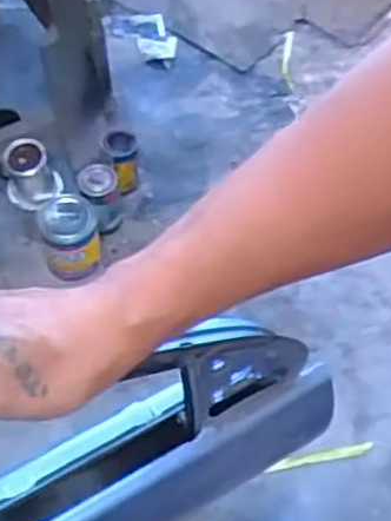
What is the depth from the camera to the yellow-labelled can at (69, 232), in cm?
148.9
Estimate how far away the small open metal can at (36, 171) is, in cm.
145.6
